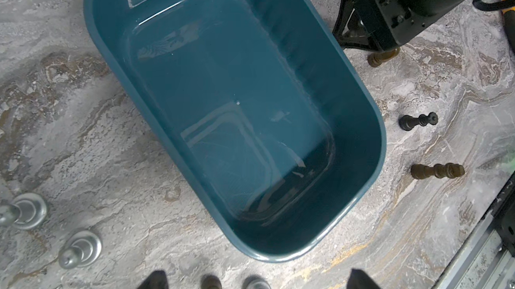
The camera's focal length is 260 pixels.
distance from fingertips to the dark teal storage box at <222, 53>, in cm?

21 cm

distance from fingertips to the brown pawn at <451, 170>, in cm?

26 cm

